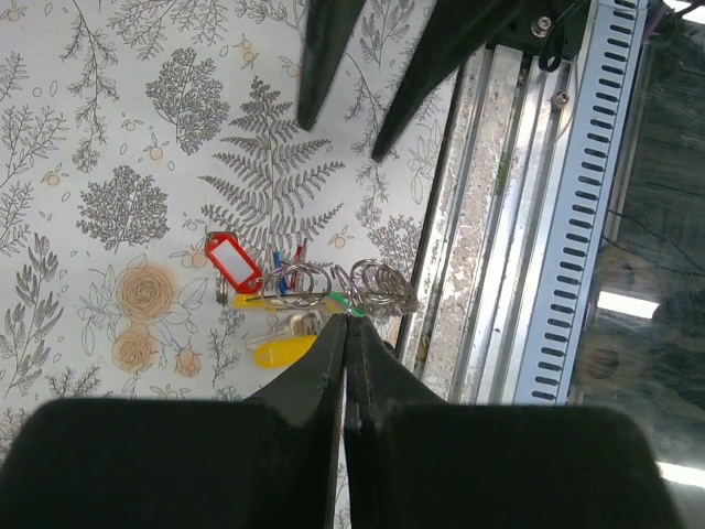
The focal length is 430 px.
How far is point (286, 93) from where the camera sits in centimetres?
30.8

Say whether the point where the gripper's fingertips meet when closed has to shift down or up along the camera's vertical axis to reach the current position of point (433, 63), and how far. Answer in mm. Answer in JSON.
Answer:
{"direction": "up", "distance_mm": 78}

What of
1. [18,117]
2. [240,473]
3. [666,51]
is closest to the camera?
[240,473]

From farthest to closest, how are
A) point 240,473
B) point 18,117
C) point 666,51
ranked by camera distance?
point 666,51
point 18,117
point 240,473

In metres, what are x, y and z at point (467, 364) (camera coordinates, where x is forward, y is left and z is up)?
(0.314, -0.082, -0.069)

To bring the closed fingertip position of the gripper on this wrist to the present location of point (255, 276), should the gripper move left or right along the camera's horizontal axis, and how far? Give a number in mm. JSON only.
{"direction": "left", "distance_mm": 67}

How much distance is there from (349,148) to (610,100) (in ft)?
0.676

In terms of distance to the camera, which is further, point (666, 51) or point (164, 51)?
point (666, 51)

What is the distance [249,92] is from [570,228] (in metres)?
0.258

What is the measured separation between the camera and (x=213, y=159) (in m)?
0.303

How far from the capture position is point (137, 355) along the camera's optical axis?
29.6 cm

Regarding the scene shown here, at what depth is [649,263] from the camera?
327 mm

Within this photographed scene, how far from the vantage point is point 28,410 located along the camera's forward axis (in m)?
0.290

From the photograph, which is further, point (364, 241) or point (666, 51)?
point (666, 51)

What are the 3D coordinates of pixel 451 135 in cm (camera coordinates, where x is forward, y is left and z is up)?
(31.8, -7.1, 10.1)

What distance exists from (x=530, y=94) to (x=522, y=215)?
93 millimetres

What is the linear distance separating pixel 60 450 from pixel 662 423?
1.325 ft

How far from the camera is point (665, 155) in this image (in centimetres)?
33.0

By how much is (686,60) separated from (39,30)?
1.583ft

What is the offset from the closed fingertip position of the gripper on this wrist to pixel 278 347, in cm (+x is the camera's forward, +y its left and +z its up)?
(14.5, 4.9, -3.5)

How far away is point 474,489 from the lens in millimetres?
30

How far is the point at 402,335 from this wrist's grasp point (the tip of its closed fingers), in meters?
0.170

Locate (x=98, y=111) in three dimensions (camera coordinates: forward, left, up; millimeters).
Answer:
(297, 180, 111)

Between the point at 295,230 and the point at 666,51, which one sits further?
the point at 666,51

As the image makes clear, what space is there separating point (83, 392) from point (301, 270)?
172 millimetres

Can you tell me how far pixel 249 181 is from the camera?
0.305 metres

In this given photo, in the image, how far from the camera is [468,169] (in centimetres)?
31.8
